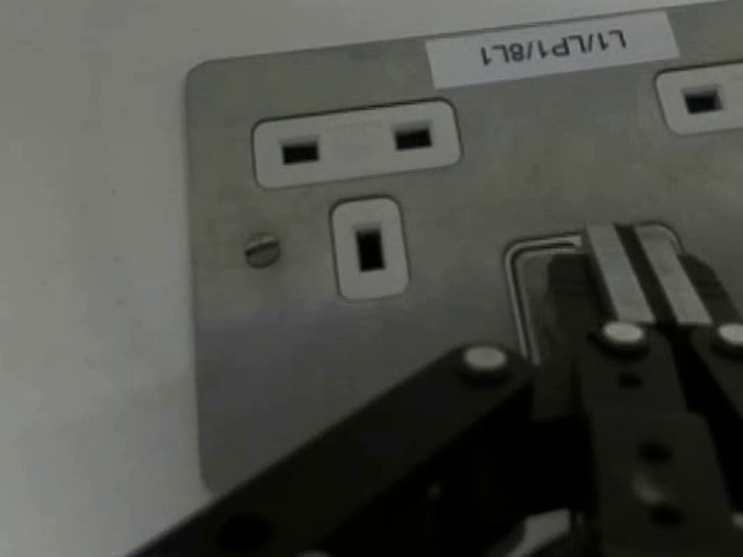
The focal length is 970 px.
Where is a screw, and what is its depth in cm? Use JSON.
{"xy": [262, 248], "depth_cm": 18.0}
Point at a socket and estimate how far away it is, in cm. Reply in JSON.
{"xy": [564, 164], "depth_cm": 18.8}
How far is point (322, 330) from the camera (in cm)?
17.3
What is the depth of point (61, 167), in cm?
18.8
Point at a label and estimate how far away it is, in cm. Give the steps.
Location: (550, 51)
Endpoints: (430, 64), (673, 35)
Apparent span = √((673 − 430)² + (64 − 35)²) = 245 px
Actual span ≈ 5.1 cm
Distance = focal length × actual span ÷ apparent span = 970 × 5.1 ÷ 245 = 20.2 cm
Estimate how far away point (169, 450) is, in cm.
16.4
